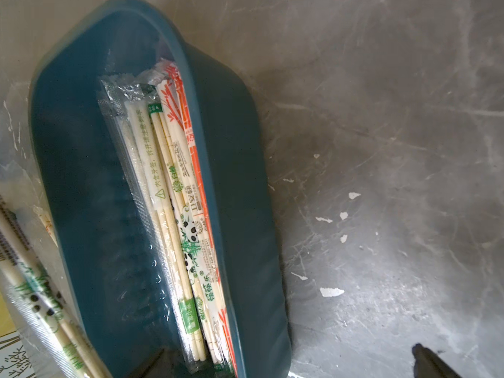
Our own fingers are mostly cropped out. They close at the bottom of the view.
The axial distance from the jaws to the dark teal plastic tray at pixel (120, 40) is 9.9 centimeters.
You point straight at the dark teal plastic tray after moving 9.0 centimeters to the left and 10.8 centimeters up.
